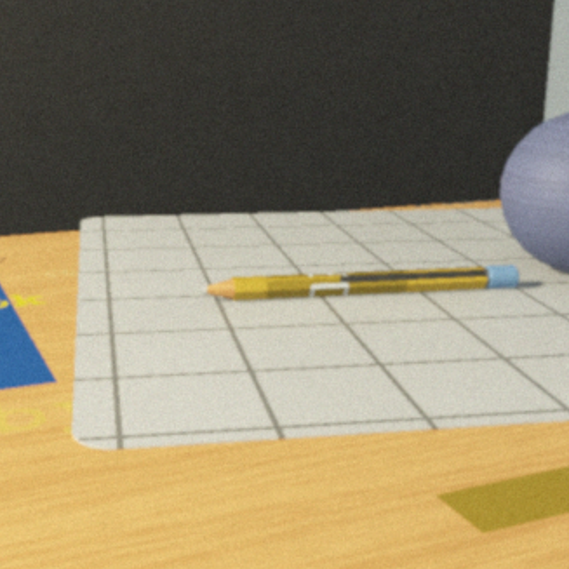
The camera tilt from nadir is 74°.
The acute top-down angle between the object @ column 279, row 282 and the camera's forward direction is 76°.
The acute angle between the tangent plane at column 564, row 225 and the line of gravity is 14°.
